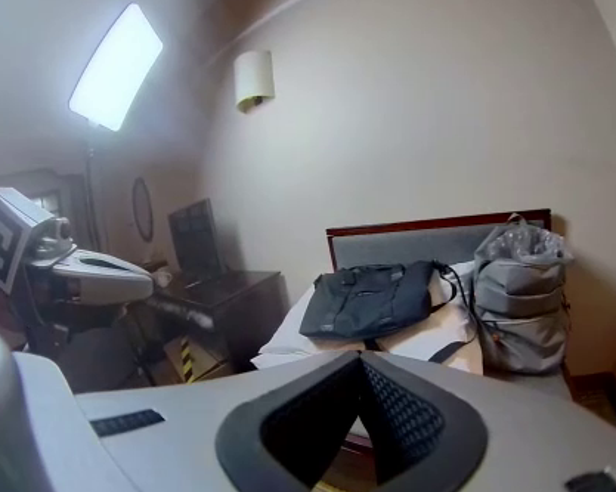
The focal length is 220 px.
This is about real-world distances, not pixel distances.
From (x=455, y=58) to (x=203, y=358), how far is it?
1821mm

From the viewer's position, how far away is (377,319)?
578 millimetres

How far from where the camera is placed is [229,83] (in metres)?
1.24

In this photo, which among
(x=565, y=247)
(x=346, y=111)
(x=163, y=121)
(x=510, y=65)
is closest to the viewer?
(x=565, y=247)

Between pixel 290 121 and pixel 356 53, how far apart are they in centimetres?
43.6

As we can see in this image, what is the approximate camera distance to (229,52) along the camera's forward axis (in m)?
1.19

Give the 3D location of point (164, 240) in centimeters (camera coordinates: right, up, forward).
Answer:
(-157.8, 5.7, 235.9)

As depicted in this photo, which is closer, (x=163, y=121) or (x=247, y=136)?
(x=247, y=136)

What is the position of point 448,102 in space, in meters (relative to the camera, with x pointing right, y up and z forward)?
(0.473, 0.516, 0.602)

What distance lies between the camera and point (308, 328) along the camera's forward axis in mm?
710

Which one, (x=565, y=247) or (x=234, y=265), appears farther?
(x=234, y=265)

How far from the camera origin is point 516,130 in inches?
19.24

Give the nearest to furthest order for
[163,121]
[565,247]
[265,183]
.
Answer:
[565,247] → [265,183] → [163,121]

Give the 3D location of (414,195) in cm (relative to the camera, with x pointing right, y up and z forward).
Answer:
(39.1, 18.9, 75.6)

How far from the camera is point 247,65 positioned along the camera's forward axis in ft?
3.25

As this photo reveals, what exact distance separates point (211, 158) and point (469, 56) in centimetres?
155.8

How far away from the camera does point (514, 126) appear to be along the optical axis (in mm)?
488

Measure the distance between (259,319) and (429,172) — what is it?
1.10 meters

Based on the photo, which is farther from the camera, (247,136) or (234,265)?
(234,265)

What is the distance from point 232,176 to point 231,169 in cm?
4.8

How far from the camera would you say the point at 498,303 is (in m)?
0.42

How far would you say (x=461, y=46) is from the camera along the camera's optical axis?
512mm

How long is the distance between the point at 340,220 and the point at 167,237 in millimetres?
2100
